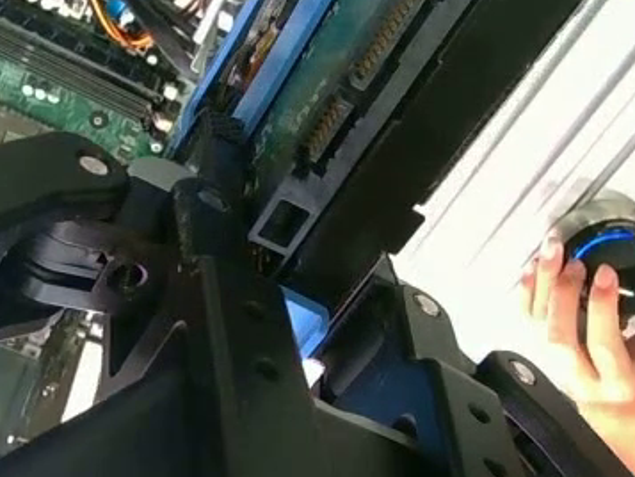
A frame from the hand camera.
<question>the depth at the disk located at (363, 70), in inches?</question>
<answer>About 4.3 inches.</answer>
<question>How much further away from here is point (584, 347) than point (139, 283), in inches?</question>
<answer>About 14.4 inches.</answer>
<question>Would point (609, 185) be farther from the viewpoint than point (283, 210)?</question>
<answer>Yes.</answer>
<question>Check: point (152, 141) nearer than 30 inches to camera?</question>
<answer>Yes.</answer>
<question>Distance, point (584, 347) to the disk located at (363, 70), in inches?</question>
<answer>About 16.2 inches.</answer>
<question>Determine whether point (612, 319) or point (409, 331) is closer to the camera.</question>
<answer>Point (409, 331).</answer>
